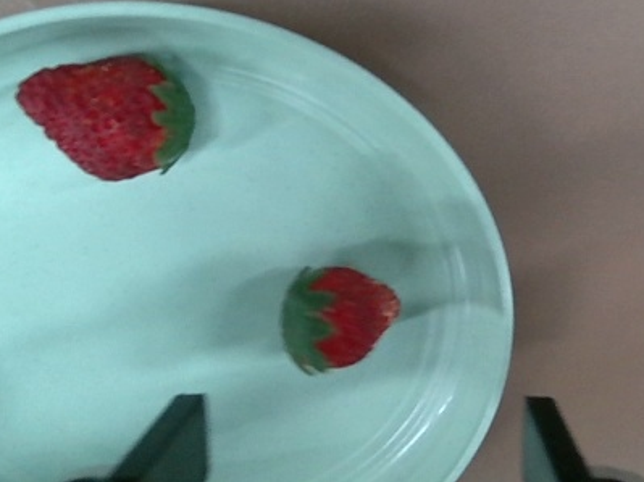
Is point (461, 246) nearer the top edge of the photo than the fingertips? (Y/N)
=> Y
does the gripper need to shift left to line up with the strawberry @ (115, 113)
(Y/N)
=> Y
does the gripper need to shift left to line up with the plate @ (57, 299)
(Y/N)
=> Y
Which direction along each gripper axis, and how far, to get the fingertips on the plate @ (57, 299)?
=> left 0.094 m, up 0.025 m, forward 0.025 m
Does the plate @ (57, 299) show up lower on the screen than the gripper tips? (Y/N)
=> N
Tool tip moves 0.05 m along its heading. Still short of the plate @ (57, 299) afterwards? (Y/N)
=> N
